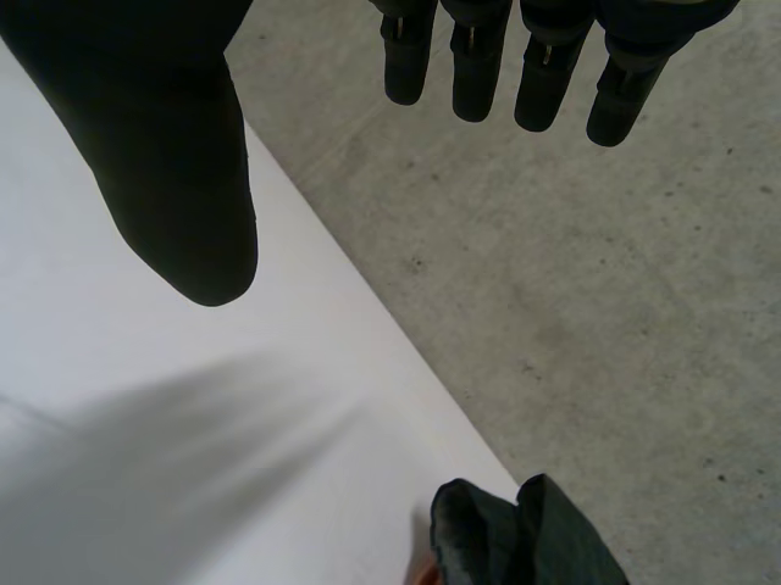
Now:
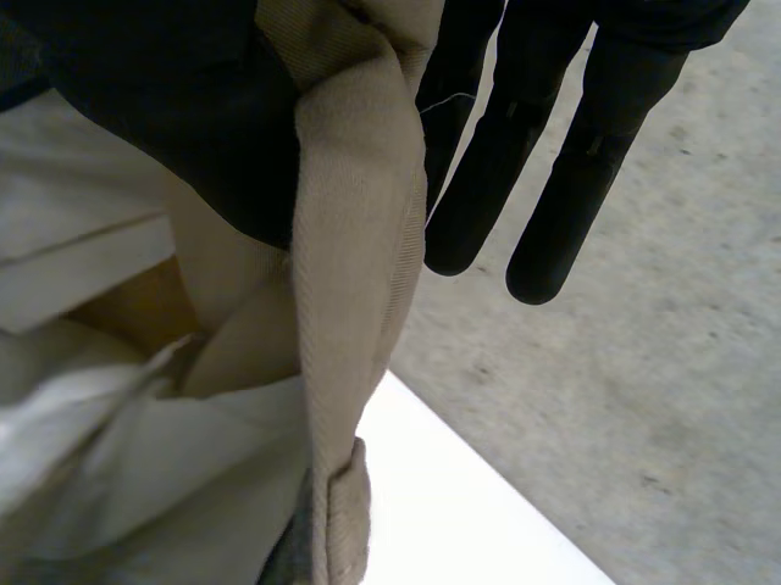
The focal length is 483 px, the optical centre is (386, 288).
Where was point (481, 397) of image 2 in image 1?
[412, 284]
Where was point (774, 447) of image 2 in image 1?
[623, 354]
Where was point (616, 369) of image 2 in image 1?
[523, 278]
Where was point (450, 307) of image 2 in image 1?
[402, 205]
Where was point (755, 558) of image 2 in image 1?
[588, 433]
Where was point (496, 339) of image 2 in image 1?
[434, 238]
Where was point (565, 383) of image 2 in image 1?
[481, 282]
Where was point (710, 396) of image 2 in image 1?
[588, 309]
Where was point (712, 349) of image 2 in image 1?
[598, 272]
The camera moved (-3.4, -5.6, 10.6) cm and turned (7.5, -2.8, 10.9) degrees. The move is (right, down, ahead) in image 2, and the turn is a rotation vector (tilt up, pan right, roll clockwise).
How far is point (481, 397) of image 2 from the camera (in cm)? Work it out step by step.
Match in image 1: (412, 284)
Lens distortion: small
Without the rotation = (412, 284) rotated by (-7.5, 2.8, -10.9) degrees = (441, 340)
Parallax in y = 340 − 397 = -57 px
Pixels from centre = 340 − 288 = 52 px
Depth = (focal length × move down − pixels from centre × move ahead) / parallax = (483 × (-5.6) − 52 × 10.6) / (-57) = (-2704.8 − 551.2) / (-57) = -3256 / (-57) = 57.1 cm
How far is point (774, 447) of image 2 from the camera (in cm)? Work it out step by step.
Match in image 1: (623, 354)
Lens distortion: small
Without the rotation = (623, 354) rotated by (-7.5, 2.8, -10.9) degrees = (673, 371)
Parallax in x = 673 − 774 = -101 px
Pixels from centre = 673 − 386 = 287 px
Depth = (focal length × move right − pixels from centre × move ahead) / parallax = (483 × (-3.4) − 287 × 10.6) / (-101) = (-1642.2 − 3042.2) / (-101) = -4684.4 / (-101) = 46.4 cm
